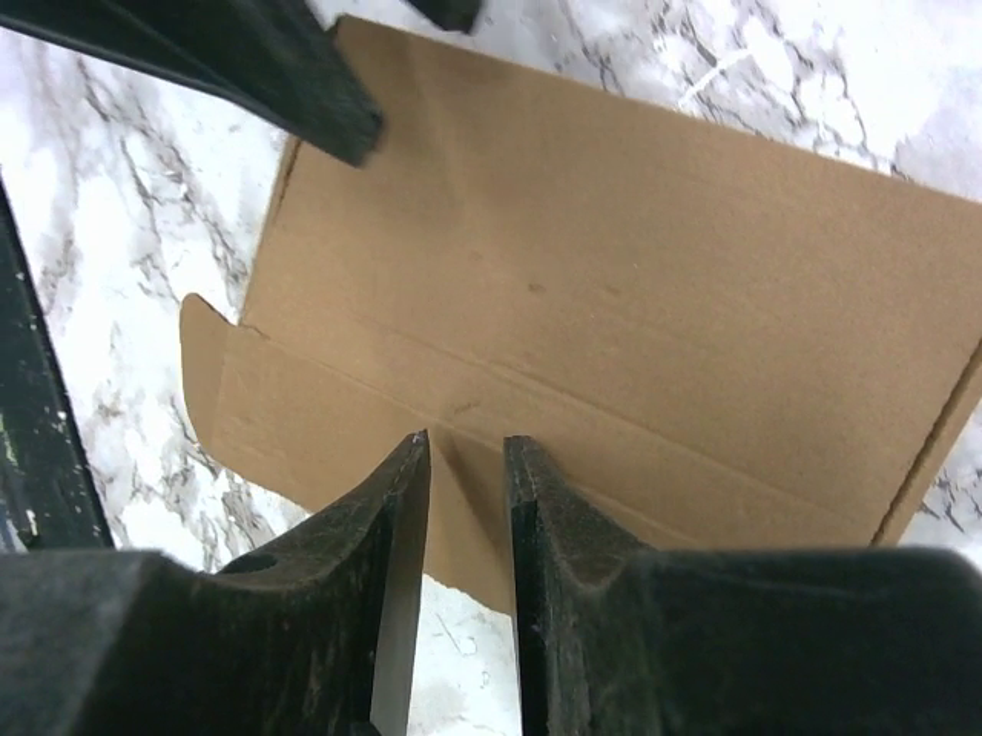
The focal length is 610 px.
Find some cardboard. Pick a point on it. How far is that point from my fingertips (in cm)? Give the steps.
Where the fingertips would meet: pixel (466, 445), depth ≈ 14.9 cm
Cardboard: pixel (728, 321), depth ≈ 13.8 cm
Forward = object depth - fingertip depth = 13.8 - 14.9 = -1.1 cm
Right of the fingertips ≈ 6.0 cm
Down from the fingertips ≈ -3.0 cm
Total distance = sqrt(forward^2 + right^2 + down^2) = sqrt((-1.1)^2 + 6.0^2 + (-3.0)^2) = 6.8 cm
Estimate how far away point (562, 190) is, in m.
0.15
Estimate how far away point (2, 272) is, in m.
0.29
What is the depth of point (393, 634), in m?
0.10
